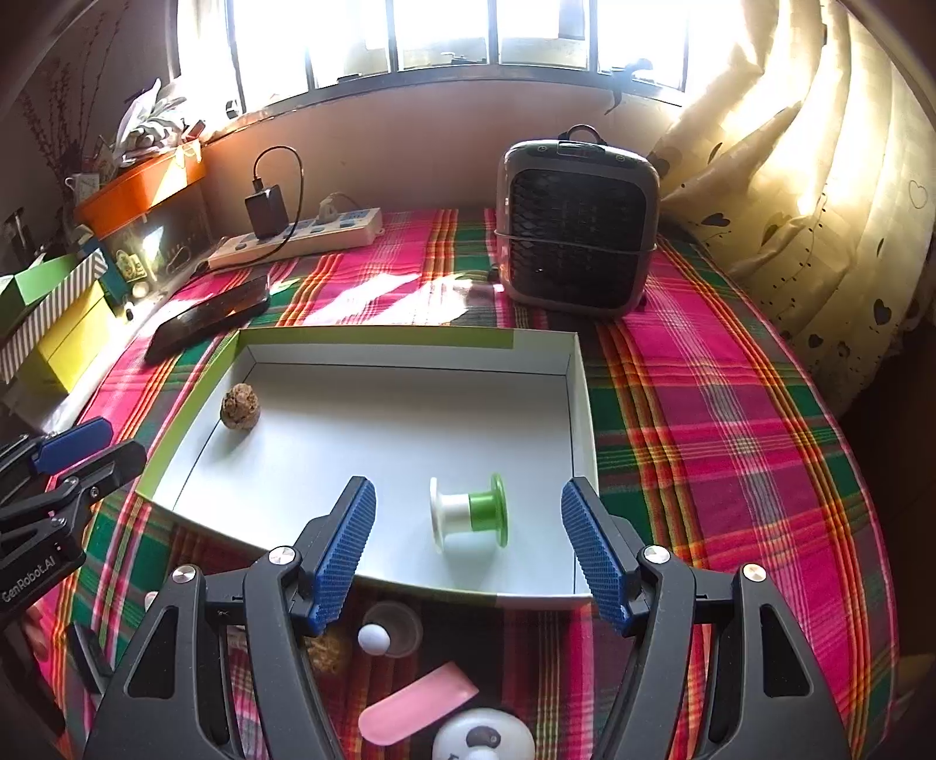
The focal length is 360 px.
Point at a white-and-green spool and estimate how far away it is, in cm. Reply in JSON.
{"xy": [468, 512], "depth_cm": 14.2}
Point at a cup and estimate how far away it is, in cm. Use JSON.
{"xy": [402, 628], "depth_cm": 11.7}
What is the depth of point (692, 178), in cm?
32.9
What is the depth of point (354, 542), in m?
0.093
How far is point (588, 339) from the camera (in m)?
0.250
